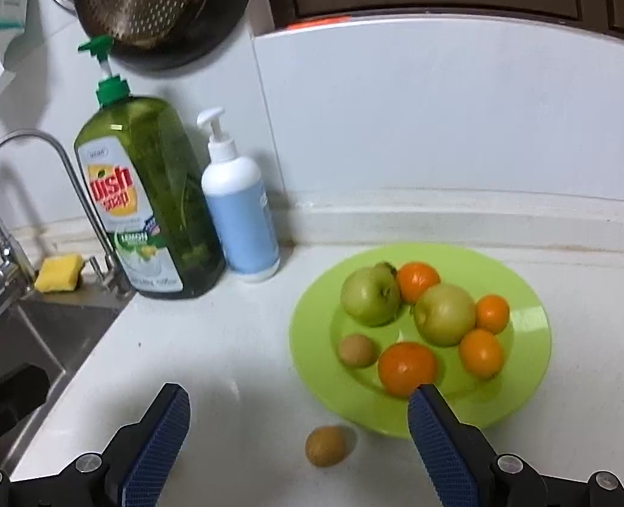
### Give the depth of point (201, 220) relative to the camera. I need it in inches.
15.0 inches

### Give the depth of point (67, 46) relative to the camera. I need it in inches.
14.2 inches

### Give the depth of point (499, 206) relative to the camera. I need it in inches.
14.7 inches

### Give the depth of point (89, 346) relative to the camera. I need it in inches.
15.0 inches

